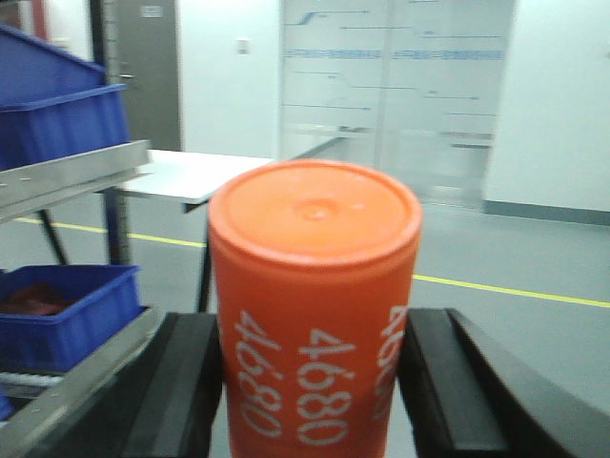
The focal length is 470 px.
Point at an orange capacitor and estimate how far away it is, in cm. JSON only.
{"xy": [313, 305], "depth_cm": 7.9}
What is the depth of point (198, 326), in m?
0.10
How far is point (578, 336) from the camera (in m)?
2.22
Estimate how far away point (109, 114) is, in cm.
124.5
